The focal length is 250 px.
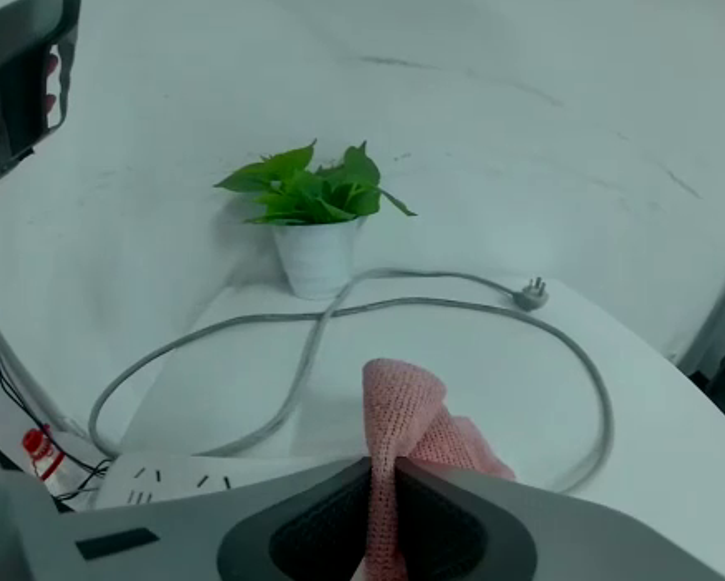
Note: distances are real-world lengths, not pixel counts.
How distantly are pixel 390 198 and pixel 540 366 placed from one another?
8.94 inches

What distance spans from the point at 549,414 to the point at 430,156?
354 millimetres

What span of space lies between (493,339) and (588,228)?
0.40 m

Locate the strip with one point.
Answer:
(171, 482)

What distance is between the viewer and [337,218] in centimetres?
27.3

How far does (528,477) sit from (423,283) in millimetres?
302

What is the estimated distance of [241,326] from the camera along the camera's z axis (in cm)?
27.5

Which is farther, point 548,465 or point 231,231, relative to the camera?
point 231,231

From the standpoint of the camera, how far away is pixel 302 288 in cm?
32.8

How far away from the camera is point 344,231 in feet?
0.95

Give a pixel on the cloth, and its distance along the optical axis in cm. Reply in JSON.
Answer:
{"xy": [405, 415], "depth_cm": 8.7}

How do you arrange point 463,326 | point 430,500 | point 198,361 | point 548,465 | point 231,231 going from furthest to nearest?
point 231,231, point 463,326, point 198,361, point 548,465, point 430,500

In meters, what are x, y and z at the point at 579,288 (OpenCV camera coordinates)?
(0.492, -0.025, 0.456)

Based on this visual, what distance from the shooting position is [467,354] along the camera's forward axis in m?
0.23

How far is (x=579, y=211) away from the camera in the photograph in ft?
1.26

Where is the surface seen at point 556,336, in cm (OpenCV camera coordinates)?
(23.2, 4.7, 24.5)

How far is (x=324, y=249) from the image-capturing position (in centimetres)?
29.4

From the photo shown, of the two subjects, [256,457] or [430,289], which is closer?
[256,457]

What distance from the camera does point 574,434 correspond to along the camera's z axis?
0.430 feet
